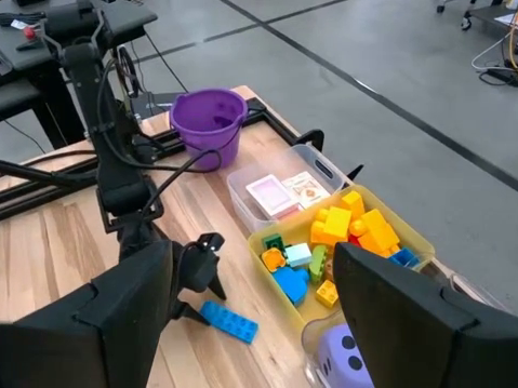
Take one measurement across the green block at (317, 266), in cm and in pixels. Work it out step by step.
Physical size ≈ 6.7 cm
Endpoints: (314, 283), (321, 245)
Size in pixels = √((321 − 314)² + (283 − 245)²) = 39 px
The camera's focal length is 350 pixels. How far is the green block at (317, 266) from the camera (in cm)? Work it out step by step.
Depth = focal length × physical size / size in pixels = 350 × 6.7 / 39 = 60.1 cm
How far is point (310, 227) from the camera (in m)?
0.649
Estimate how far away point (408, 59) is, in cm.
280.5
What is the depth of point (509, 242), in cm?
163.4
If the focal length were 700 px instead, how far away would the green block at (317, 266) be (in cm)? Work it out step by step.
Depth = focal length × physical size / size in pixels = 700 × 6.7 / 39 = 120.3 cm
